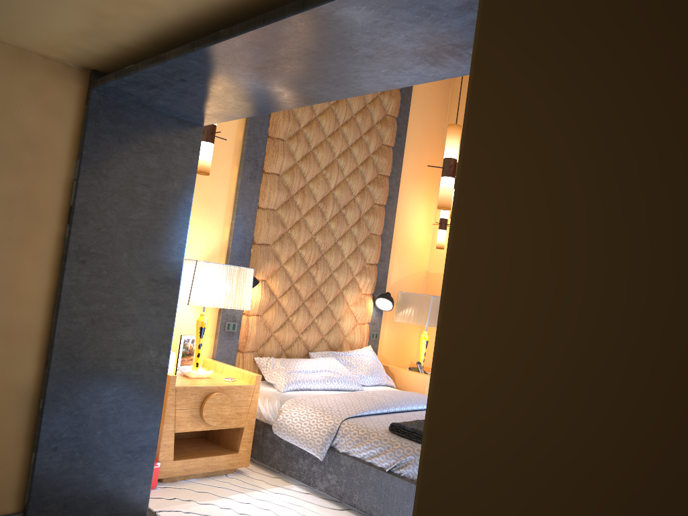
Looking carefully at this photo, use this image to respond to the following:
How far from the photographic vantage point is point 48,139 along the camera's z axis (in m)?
2.61

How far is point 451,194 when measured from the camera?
370 centimetres

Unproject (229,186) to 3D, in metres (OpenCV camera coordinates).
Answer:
(-0.90, -0.66, 4.69)

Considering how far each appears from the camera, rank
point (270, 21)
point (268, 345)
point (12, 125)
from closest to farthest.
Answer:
point (270, 21)
point (12, 125)
point (268, 345)

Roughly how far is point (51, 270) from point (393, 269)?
3926 mm

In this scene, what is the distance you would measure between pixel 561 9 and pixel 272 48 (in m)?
1.59

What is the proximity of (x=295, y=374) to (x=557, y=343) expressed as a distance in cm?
433

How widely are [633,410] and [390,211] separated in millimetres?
5601

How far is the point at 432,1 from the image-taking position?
59.0 inches

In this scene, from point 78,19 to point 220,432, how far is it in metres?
2.96

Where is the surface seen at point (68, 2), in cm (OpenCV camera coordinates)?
(-93, -91, 201)

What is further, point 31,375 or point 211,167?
point 211,167

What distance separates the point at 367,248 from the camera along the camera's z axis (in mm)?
5710

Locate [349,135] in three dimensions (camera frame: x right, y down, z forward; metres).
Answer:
(0.05, -1.23, 5.44)

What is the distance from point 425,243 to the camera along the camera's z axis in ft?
21.3

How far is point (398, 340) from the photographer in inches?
247

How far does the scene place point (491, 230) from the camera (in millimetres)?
505

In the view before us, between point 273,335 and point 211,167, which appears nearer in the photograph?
point 211,167

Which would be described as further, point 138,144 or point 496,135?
point 138,144

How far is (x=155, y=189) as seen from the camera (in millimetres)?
2935

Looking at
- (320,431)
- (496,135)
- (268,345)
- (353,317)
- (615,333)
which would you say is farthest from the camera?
(353,317)

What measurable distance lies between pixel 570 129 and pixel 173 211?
9.04ft

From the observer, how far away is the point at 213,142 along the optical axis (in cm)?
376
